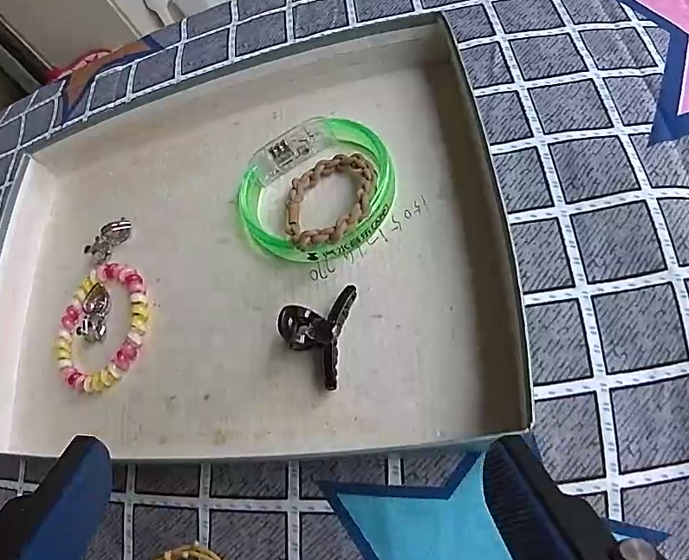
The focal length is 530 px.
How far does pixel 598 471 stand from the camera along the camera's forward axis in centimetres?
17.7

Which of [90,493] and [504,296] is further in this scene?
[504,296]

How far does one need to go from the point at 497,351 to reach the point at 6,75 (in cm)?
148.5

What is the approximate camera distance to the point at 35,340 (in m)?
0.285

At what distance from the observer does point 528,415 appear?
165 millimetres

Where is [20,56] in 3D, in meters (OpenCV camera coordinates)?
(-0.768, -0.554, 1.035)

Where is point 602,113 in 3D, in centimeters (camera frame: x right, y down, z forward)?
(13.1, -8.4, 23.7)

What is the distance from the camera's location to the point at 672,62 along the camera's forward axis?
23.6 centimetres

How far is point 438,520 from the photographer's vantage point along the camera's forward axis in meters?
0.188

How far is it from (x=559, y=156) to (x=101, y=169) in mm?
281

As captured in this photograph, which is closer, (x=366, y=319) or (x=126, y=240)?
(x=366, y=319)

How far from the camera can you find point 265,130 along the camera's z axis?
0.293 m

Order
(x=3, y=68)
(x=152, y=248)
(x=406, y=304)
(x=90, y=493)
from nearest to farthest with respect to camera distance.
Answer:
(x=90, y=493) → (x=406, y=304) → (x=152, y=248) → (x=3, y=68)

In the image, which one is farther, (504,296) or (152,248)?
(152,248)

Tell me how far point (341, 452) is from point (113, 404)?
0.130 meters

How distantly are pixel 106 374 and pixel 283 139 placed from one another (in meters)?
0.151

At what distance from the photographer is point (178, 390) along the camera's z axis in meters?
0.240

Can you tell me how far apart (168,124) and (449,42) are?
176 mm

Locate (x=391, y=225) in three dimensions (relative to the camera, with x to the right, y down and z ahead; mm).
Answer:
(21, -25, 241)

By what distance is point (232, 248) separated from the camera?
0.263 metres

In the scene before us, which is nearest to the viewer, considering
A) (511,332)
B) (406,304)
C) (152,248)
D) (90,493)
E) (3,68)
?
(90,493)

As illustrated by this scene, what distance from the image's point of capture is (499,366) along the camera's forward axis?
203mm

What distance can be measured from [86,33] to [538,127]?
45.49 inches
